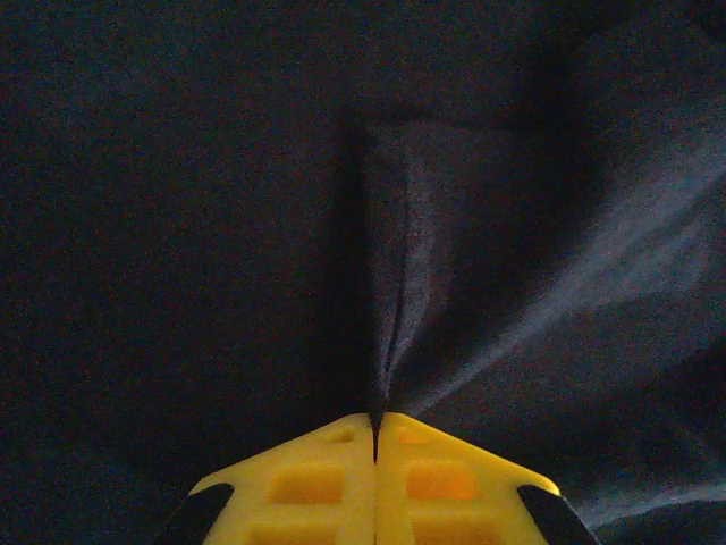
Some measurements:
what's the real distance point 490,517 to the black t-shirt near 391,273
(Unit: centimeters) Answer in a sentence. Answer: Between point 490,517 and the black t-shirt near 391,273, the distance is 5.9 centimeters.
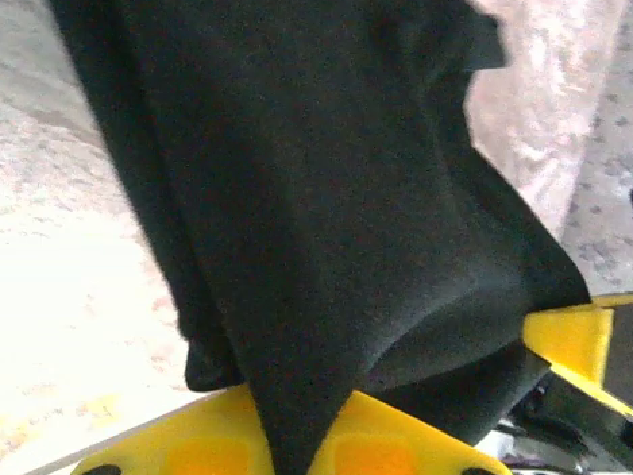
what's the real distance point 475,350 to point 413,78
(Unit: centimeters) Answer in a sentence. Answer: Between point 475,350 and point 413,78, the distance is 13.3 centimeters.
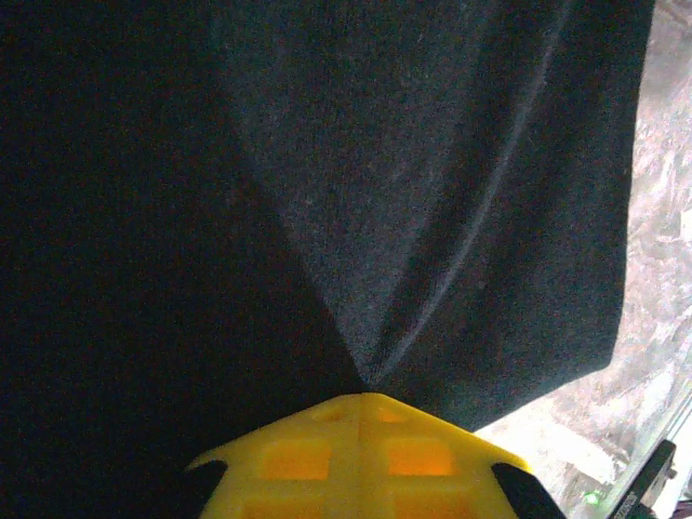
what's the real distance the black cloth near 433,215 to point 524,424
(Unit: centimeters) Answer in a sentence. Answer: Between the black cloth near 433,215 and point 524,424, the distance is 10.4 centimeters.
